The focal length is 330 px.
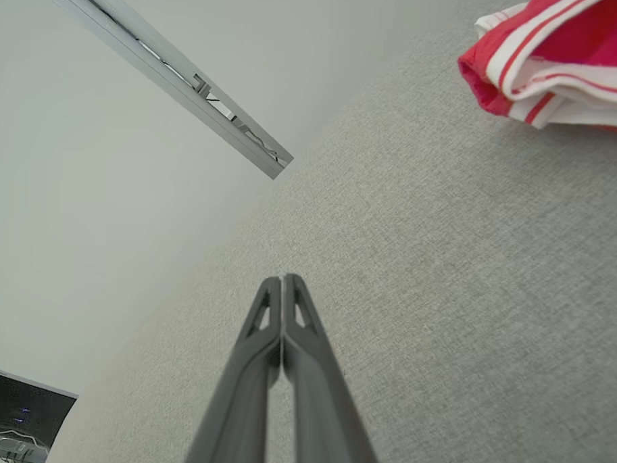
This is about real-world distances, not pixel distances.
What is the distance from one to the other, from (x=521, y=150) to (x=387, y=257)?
0.288 feet

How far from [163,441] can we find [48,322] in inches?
31.42

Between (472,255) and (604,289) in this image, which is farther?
(472,255)

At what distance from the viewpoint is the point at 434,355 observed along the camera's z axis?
154 mm

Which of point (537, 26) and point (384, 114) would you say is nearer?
point (537, 26)

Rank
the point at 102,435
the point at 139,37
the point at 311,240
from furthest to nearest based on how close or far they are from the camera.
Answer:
the point at 139,37
the point at 102,435
the point at 311,240

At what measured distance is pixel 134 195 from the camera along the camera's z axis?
2.296ft

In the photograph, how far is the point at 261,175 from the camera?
74.4cm

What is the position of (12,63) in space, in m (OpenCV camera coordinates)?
(-0.516, -0.296, 0.542)

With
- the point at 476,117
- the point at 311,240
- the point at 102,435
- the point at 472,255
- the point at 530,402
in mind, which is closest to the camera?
the point at 530,402

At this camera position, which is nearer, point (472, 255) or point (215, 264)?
point (472, 255)

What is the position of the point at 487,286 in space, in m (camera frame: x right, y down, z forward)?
(0.080, 0.025, 0.156)

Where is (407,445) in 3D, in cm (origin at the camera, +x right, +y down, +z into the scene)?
(4.2, 9.2, 14.0)

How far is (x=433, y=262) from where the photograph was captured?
0.181 meters

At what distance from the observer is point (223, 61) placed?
2.025 feet

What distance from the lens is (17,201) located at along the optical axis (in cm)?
65.3

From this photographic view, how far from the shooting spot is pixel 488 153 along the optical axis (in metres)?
0.199

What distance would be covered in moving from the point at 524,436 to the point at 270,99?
0.663 meters

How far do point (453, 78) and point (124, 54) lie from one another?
22.21 inches

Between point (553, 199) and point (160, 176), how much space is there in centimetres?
68.9

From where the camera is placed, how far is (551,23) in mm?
133

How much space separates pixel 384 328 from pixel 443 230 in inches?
2.46

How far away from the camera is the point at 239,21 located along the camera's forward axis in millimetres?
590
